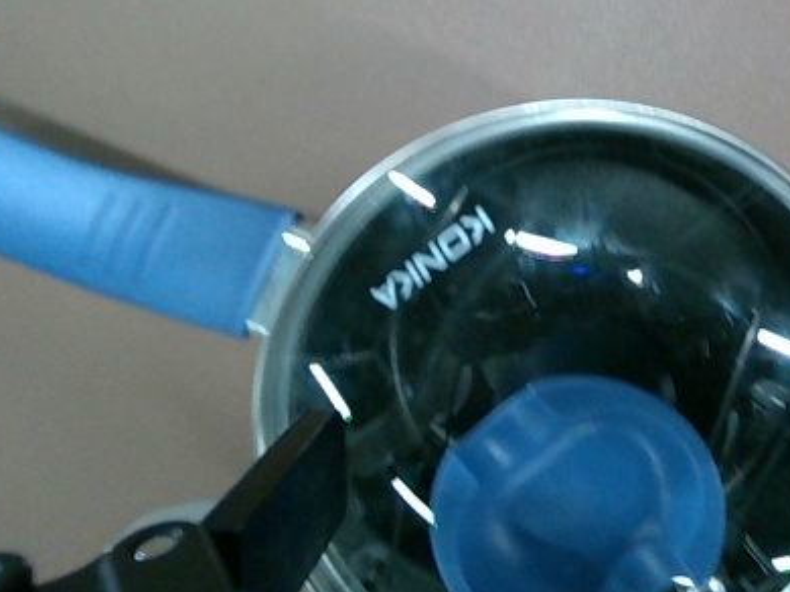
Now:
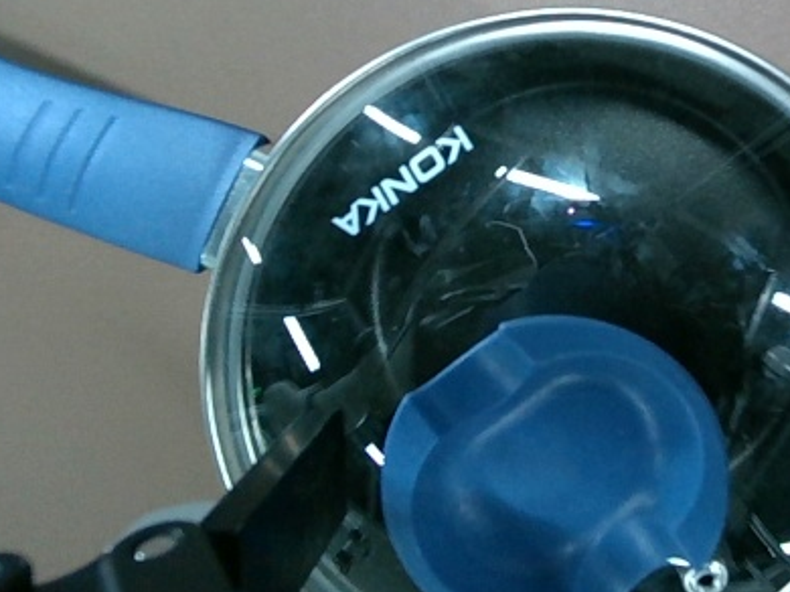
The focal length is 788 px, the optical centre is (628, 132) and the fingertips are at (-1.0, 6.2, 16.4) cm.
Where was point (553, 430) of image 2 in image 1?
[575, 475]
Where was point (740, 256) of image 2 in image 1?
[728, 309]
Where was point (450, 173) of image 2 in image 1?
[475, 250]
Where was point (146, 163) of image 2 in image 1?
[201, 245]
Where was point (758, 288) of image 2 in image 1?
[744, 332]
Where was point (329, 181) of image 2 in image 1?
[365, 256]
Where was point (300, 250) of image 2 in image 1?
[336, 313]
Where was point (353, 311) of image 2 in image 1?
[381, 362]
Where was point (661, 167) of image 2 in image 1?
[655, 226]
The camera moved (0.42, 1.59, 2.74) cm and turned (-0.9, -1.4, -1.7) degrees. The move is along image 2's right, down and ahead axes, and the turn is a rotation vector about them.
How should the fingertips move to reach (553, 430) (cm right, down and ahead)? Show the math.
Match in image 1: (575, 475)
Lens distortion: small
Corrected for the turn = (575, 475) rotated by (0.9, 1.4, 1.7) degrees = (585, 458)
Shift in x = 585 - 553 = 32 px
Pixels from centre = 585 - 628 = -43 px
Depth = (focal length * move right - pixels from centre * move ahead) / shift = (788 * 0.42 - (-43) * 2.74) / 32 = (330.96 - (-117.82)) / 32 = 448.78 / 32 = 14.0 cm
Right of the camera = (x - centre x) * depth / focal length = (553 - 628) * 14.0 / 788 = -1.3 cm
Down from the camera = (y - centre y) * depth / focal length = (430 - 132) * 14.0 / 788 = 5.3 cm
From the fingertips = (right, down, depth) - fingertips = (-1.3, 5.3, 14.0) - (-1.0, 6.2, 16.4) = (-0.3, -0.9, -2.4) cm
Between the fingers? maybe
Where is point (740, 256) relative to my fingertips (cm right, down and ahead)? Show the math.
Match in image 1: (728, 309)
Lens distortion: small
Corrected for the turn = (728, 309) rotated by (0.9, 1.4, 1.7) degrees = (742, 300)
Shift in y = 300 - 256 = 44 px
Pixels from centre = 300 - 132 = 168 px
Depth = (focal length * move down - pixels from centre * move ahead) / shift = (788 * 1.59 - 168 * 2.74) / 44 = (1252.92 - 460.32) / 44 = 792.6 / 44 = 18.0 cm
Right of the camera = (x - centre x) * depth / focal length = (740 - 628) * 18.0 / 788 = 2.6 cm
Down from the camera = (y - centre y) * depth / focal length = (256 - 132) * 18.0 / 788 = 2.8 cm
From the fingertips = (right, down, depth) - fingertips = (2.6, 2.8, 18.0) - (-1.0, 6.2, 16.4) = (3.6, -3.4, 1.6) cm
Between the fingers? no
